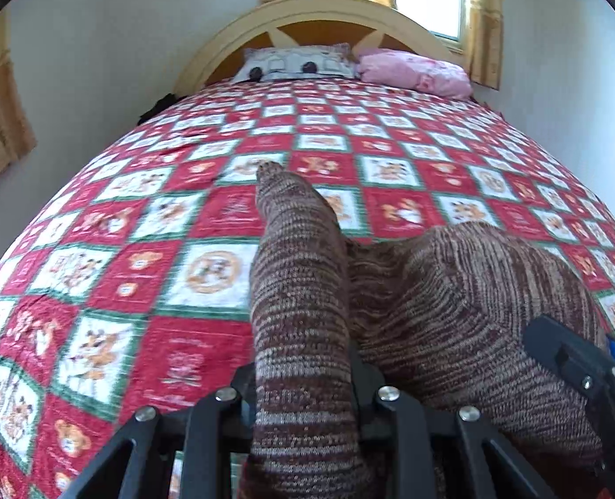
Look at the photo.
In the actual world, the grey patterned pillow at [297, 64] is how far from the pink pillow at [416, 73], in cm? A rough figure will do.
It's about 56 cm.
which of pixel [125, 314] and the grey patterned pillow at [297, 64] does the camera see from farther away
The grey patterned pillow at [297, 64] is further away.
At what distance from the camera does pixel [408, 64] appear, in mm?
Maybe 997 mm.
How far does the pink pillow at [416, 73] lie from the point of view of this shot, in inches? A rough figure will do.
Looks like 39 in.
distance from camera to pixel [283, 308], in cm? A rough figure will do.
Maybe 9 cm.
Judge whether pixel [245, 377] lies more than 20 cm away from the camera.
No
